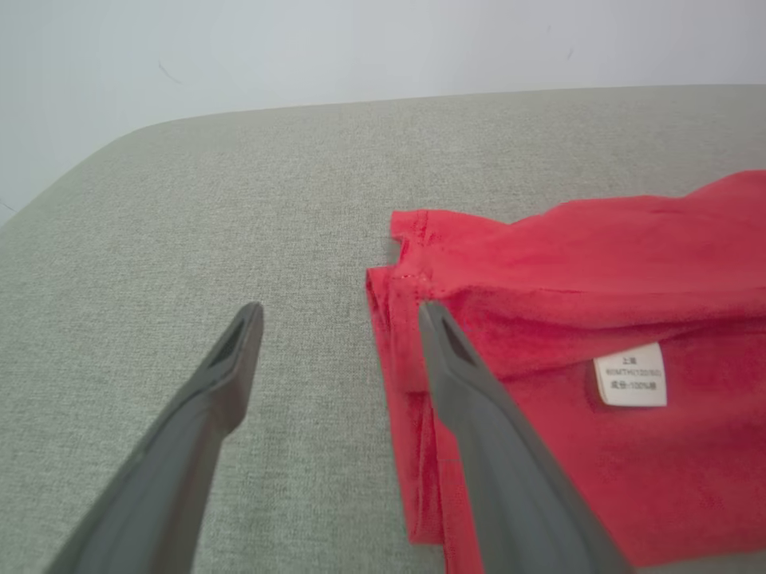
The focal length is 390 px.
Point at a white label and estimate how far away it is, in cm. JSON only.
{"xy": [630, 374], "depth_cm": 14.1}
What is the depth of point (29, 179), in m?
0.685
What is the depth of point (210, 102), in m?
0.595
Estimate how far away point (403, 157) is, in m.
0.275
